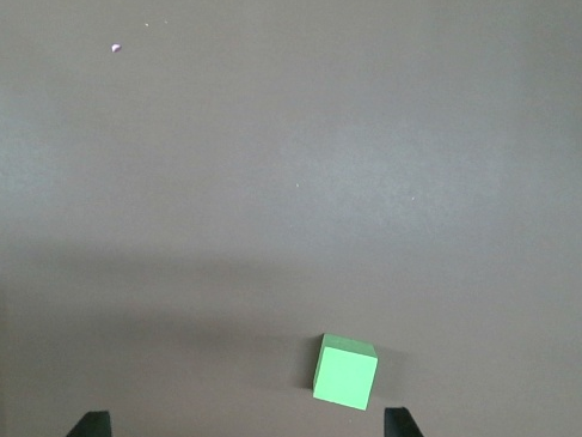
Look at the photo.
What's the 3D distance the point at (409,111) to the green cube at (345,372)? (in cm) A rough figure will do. about 31 centimeters
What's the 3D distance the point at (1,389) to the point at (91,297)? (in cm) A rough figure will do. about 17 centimeters
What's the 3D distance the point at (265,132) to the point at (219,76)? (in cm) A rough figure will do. about 9 centimeters
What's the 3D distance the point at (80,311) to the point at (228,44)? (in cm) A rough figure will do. about 37 centimeters
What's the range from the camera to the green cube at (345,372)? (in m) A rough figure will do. about 0.50 meters
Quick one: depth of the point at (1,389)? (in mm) about 559 millimeters
